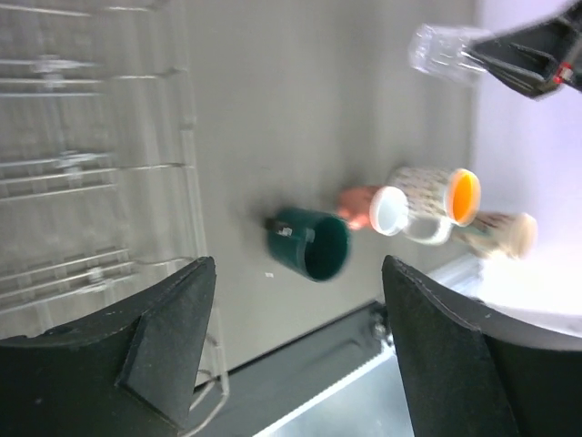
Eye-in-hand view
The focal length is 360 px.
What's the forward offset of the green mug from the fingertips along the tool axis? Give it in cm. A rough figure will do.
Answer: Approximately 22cm
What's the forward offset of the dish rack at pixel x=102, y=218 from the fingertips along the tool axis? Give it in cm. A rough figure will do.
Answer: Approximately 15cm
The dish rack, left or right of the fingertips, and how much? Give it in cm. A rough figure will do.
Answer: 20cm left
